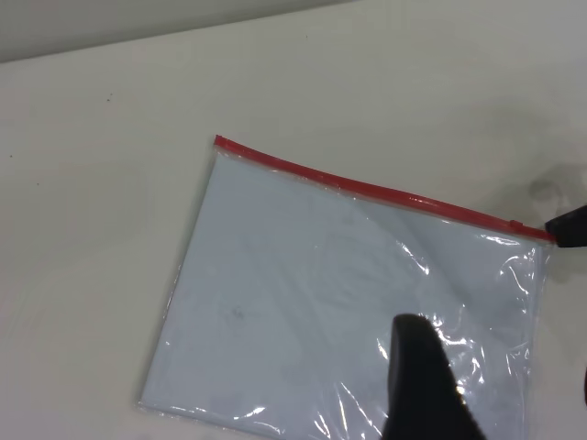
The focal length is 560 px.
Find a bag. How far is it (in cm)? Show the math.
Location: (304, 293)
Opposite edges: (179, 271), (528, 371)
Apparent size = √((528 − 179)² + (371 − 271)²) = 363 px
Real size ≈ 30.2 cm
Depth = focal length × real size ÷ apparent size = 560 × 30.2 ÷ 363 = 46.6 cm
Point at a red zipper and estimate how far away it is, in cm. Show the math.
Location: (367, 188)
Opposite edges: (215, 144), (552, 241)
Apparent size = √((552 − 215)² + (241 − 144)²) = 351 px
Real size ≈ 32.5 cm
Depth = focal length × real size ÷ apparent size = 560 × 32.5 ÷ 351 = 51.9 cm
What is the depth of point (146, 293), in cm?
42.9
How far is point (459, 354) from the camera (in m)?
0.48
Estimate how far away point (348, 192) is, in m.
0.51
